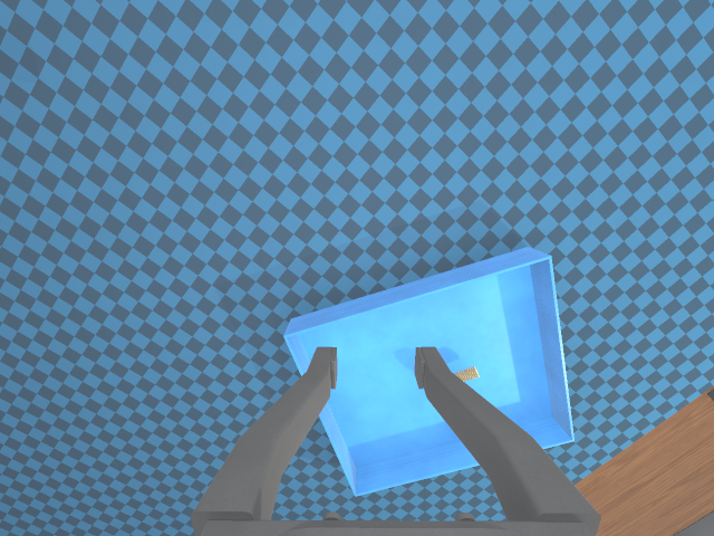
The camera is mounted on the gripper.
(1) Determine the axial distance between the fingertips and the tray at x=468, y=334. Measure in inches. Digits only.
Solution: 4.8
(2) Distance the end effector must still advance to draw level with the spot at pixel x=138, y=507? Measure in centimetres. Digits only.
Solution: 11.9
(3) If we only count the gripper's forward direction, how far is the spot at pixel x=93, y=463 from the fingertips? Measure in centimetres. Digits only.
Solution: 11.7
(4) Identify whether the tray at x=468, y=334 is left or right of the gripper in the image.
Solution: right
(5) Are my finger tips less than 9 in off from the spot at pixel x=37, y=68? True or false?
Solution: False.
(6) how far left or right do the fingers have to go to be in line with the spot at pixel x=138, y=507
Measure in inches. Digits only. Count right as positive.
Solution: -11.4
